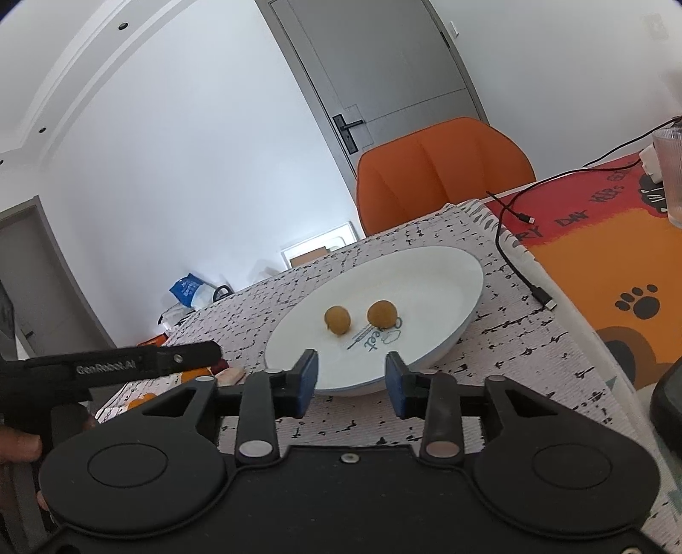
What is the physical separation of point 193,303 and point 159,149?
1.052 meters

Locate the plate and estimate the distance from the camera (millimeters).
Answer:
(443, 277), 291 millimeters

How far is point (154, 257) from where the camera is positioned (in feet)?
6.585

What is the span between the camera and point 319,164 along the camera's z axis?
168.7cm

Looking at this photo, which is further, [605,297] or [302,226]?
[302,226]

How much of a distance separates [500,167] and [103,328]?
123.44 inches

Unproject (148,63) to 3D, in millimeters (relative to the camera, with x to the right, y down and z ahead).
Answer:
(-1344, -1452, 1414)

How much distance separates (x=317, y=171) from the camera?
1.708m

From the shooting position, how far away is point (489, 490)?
1.66 inches

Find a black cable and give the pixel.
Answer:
[543, 295]

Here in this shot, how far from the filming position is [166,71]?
4.757 ft

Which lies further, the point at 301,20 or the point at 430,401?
the point at 301,20

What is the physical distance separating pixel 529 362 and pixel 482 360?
3.6cm

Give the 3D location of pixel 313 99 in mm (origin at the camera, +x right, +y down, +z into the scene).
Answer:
(-202, -994, 1526)

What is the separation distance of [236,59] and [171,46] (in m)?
0.530

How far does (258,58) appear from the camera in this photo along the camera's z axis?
1.431 meters

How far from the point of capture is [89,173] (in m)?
1.734

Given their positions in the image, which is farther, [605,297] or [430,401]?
[605,297]

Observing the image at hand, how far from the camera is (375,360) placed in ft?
0.836
